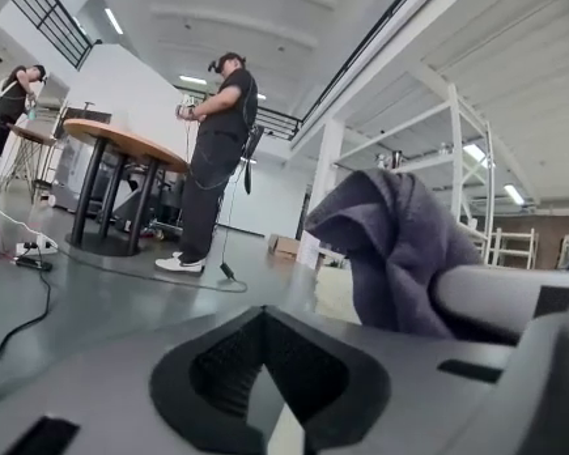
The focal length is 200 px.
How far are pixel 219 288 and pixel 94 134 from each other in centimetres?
126.3

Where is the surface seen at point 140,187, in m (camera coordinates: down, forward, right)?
(-0.379, 1.621, -1.419)

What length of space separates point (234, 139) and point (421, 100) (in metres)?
2.867

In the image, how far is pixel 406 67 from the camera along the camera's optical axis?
5.345 ft

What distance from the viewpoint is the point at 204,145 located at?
3.671 ft

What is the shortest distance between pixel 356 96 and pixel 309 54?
4.240 meters

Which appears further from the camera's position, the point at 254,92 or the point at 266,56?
the point at 266,56

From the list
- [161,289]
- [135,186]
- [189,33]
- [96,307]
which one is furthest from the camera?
[189,33]

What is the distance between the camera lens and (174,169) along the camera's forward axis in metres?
1.456

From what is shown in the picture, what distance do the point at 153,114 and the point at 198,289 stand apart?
3.682m

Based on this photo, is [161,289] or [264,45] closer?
[161,289]

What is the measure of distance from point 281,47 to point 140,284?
271.84 inches

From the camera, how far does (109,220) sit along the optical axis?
1.272m

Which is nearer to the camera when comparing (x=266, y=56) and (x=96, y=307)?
(x=96, y=307)

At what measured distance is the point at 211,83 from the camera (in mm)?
6028

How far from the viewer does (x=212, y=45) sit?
454.2 centimetres

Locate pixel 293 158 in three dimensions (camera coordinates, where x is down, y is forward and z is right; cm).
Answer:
(-187.5, 520.5, 27.5)

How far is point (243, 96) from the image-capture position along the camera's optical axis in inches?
44.35

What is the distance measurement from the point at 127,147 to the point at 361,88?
2696 mm

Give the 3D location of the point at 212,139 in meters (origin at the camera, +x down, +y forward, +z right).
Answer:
(-0.559, 1.115, -0.449)

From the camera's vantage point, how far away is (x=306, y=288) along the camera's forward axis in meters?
1.718

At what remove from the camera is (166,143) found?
3052mm

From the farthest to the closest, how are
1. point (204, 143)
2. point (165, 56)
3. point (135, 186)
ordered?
point (165, 56)
point (135, 186)
point (204, 143)
